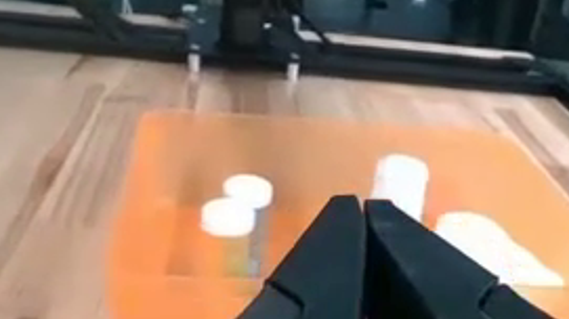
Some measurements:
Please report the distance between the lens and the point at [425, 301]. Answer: 7.2 cm
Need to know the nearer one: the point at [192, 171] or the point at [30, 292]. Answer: the point at [30, 292]
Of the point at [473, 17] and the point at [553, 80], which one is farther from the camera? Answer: the point at [473, 17]
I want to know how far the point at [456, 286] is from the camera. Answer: 7.5 cm
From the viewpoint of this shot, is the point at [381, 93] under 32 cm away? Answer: no
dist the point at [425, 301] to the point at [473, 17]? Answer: 311.5 cm
